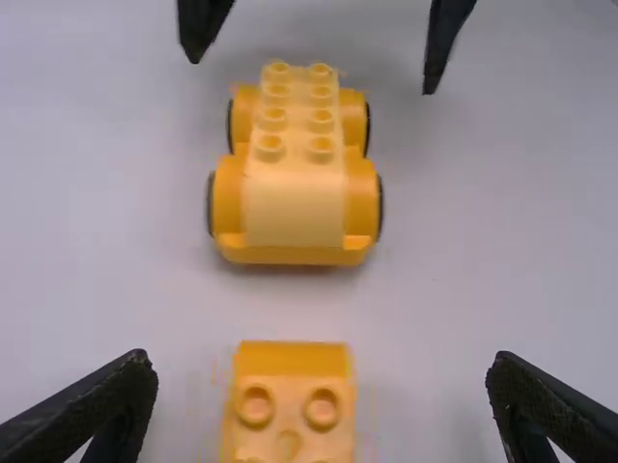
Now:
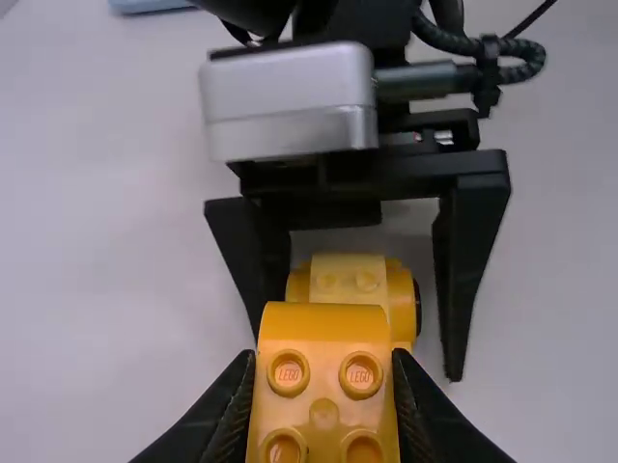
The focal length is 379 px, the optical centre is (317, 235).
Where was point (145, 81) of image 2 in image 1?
out of view
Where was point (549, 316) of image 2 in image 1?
[490, 161]
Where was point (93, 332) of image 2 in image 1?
[9, 154]
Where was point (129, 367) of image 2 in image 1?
[51, 183]
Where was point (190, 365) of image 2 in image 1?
[124, 182]
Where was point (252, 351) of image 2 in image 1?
on the gripper
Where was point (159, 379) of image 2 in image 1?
[86, 193]
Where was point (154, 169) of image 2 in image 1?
[100, 39]
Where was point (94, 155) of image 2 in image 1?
[28, 22]
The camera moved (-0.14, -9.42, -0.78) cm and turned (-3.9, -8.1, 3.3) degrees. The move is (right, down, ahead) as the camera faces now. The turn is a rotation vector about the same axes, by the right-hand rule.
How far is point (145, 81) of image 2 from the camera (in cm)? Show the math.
Match in image 1: out of view, so can't triangulate
Depth by eye ≈ 33.3 cm
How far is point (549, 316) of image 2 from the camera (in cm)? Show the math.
Match in image 1: (490, 161)
Lens distortion: small
Corrected for the turn = (490, 161) rotated by (3.9, 8.1, -3.3) degrees = (558, 114)
Shift in y = 114 - 316 = -202 px
Pixels from centre = 114 - 235 = -121 px
Depth = (focal length * move down - pixels from centre * move ahead) / shift = (379 * (-9.42) - (-121) * (-0.78)) / (-202) = (-3570.18 - 94.38) / (-202) = -3664.56 / (-202) = 18.1 cm
